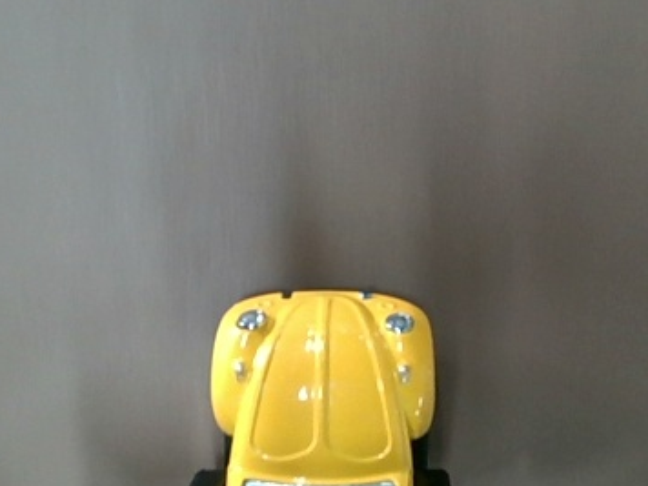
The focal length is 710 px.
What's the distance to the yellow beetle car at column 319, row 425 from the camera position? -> 137 mm.
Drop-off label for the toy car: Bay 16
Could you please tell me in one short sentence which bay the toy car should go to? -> The toy car should go to Bay 16.
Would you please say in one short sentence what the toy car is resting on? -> The toy car is on a plain grey surface.
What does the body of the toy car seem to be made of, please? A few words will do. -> Glossy painted metal or plastic
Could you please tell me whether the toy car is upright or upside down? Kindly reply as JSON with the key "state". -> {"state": "upright"}
